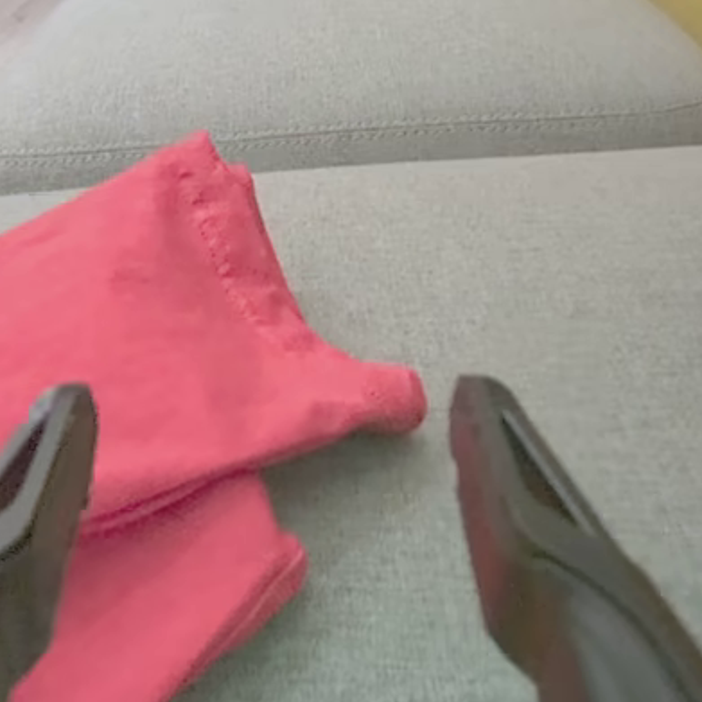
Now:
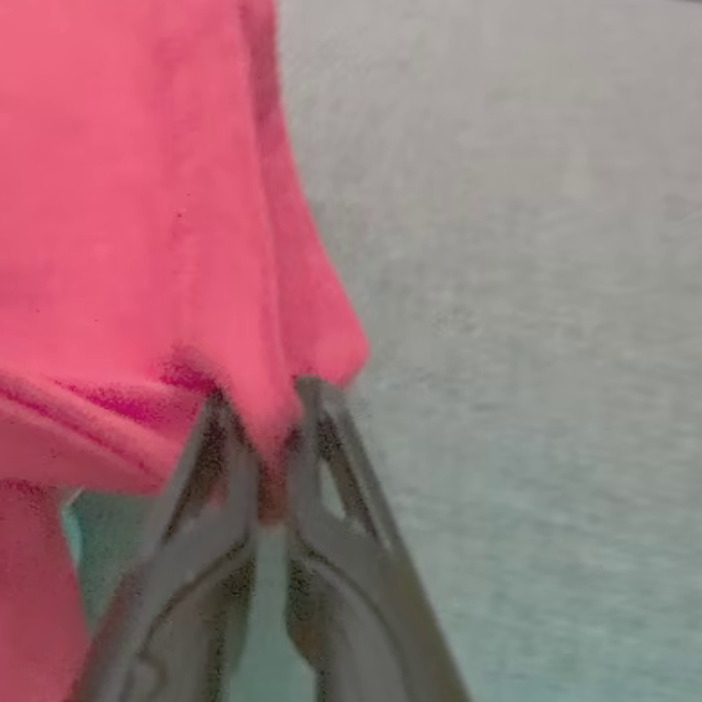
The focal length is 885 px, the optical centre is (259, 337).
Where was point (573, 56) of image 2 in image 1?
[431, 193]
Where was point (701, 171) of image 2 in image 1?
[526, 233]
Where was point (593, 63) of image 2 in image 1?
[445, 194]
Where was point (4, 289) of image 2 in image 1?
[148, 329]
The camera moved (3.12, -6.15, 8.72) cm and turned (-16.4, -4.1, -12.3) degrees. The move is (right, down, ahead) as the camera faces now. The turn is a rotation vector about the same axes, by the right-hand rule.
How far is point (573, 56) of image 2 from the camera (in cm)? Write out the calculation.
Match in image 1: (431, 193)
Lens distortion: small
Without the rotation = (431, 193) rotated by (16.4, 4.1, 12.3) degrees = (575, -38)
Parallax in y = -38 - 56 = -94 px
Pixels from centre = -38 - 337 = -375 px
Depth = (focal length * move down - pixels from centre * move ahead) / parallax = (885 * (-6.15) - (-375) * 8.72) / (-94) = (-5442.75 - (-3270)) / (-94) = -2172.75 / (-94) = 23.1 cm
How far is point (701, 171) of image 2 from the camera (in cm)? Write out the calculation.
Match in image 1: (526, 233)
Lens distortion: small
Without the rotation = (526, 233) rotated by (16.4, 4.1, 12.3) degrees = (665, 30)
Parallax in y = 30 - 171 = -141 px
Pixels from centre = 30 - 337 = -307 px
Depth = (focal length * move down - pixels from centre * move ahead) / parallax = (885 * (-6.15) - (-307) * 8.72) / (-141) = (-5442.75 - (-2677.04)) / (-141) = -2765.71 / (-141) = 19.6 cm
